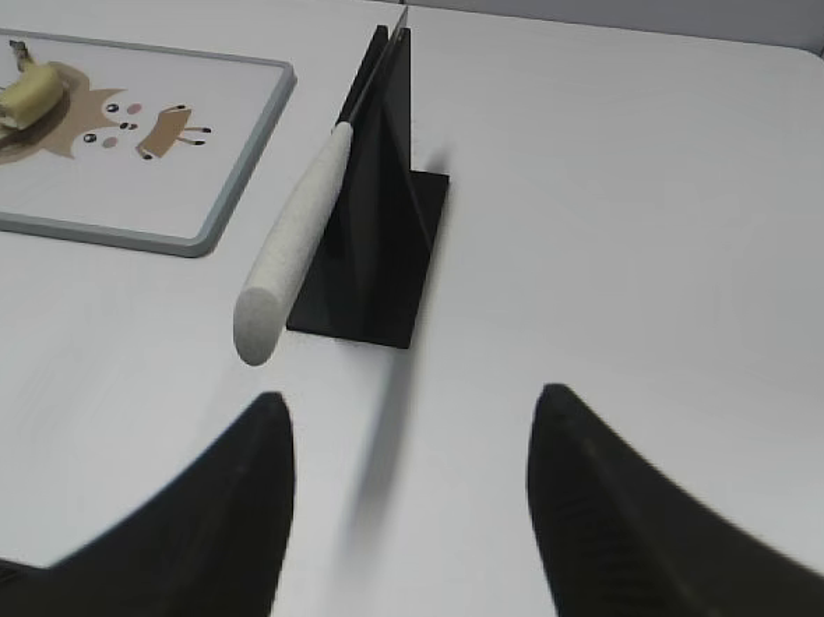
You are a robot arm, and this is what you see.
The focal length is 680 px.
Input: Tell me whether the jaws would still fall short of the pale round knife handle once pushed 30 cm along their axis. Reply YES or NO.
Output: NO
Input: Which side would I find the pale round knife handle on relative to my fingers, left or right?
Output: left
